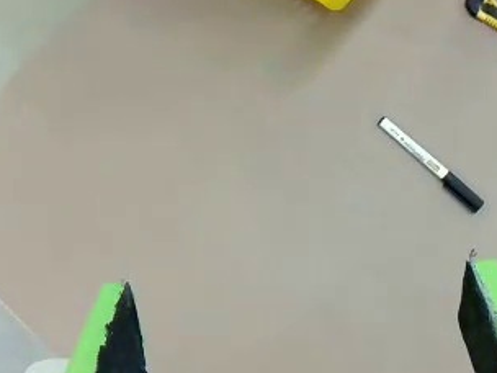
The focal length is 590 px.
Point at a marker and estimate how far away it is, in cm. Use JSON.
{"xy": [427, 164], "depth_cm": 58.1}
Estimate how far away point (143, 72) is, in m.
0.620
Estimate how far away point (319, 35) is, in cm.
63.2
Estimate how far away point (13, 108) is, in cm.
60.8
